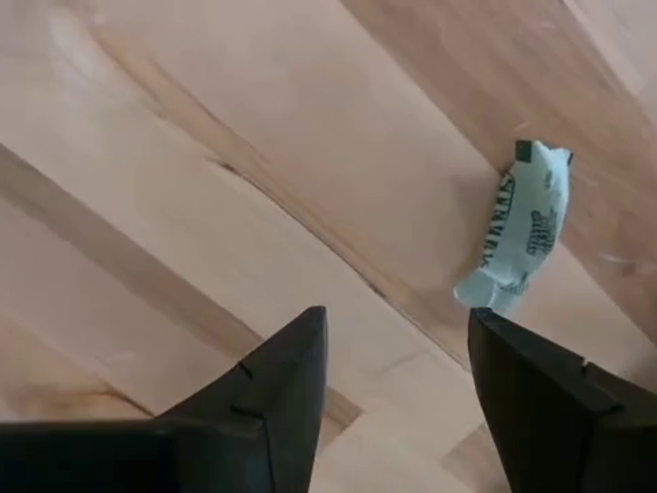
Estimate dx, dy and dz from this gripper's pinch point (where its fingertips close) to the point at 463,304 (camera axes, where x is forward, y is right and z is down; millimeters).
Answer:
(38, 26, 1)

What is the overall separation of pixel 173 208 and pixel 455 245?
0.089 meters

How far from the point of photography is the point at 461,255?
141 mm

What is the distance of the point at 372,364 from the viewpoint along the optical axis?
0.154 metres

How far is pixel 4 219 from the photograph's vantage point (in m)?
0.141

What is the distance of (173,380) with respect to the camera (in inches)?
6.16

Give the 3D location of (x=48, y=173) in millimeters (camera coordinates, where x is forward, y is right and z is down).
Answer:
(136, -82, -22)

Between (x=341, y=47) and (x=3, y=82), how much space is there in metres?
0.094

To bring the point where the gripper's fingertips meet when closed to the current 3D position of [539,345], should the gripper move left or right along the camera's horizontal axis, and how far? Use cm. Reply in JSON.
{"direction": "right", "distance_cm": 2.0}

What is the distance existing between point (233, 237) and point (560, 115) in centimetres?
10.7

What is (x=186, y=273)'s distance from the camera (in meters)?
0.145

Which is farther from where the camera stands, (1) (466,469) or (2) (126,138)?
(1) (466,469)

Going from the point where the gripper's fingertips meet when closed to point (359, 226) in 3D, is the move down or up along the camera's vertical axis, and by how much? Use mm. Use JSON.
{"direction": "up", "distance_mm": 25}

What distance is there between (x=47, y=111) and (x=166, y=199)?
0.039m

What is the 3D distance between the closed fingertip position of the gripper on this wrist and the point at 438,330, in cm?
4.7

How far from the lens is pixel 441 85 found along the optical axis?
0.127 metres

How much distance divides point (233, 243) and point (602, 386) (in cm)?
10.8

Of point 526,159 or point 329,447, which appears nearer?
point 526,159

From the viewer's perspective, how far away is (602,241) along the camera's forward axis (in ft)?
0.458

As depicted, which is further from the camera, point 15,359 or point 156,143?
point 15,359

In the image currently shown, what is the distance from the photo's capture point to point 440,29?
122 mm

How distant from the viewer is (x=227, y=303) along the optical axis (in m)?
0.148

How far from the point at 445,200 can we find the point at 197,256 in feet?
0.262

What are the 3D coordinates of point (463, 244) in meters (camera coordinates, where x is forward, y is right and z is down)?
(0.140, 0.044, -0.001)

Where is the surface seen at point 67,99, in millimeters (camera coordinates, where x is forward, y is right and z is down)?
(130, -73, -41)
